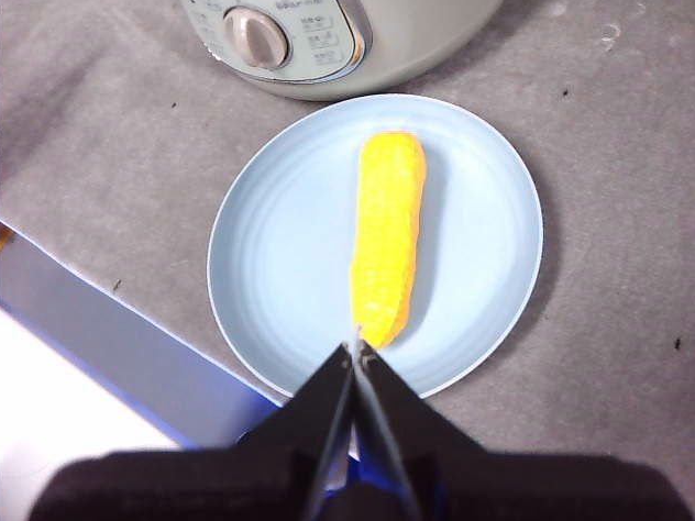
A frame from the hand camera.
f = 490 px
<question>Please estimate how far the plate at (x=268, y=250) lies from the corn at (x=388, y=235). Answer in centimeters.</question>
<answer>9.2 cm</answer>
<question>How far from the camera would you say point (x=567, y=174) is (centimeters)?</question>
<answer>29.4 cm</answer>
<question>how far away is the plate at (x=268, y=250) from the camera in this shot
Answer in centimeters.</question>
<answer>32.7 cm</answer>
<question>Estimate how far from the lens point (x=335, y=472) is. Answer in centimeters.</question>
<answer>10.0 cm</answer>
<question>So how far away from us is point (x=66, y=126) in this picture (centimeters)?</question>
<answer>44.3 cm</answer>
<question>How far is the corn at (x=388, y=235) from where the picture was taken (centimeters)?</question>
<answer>27.3 cm</answer>
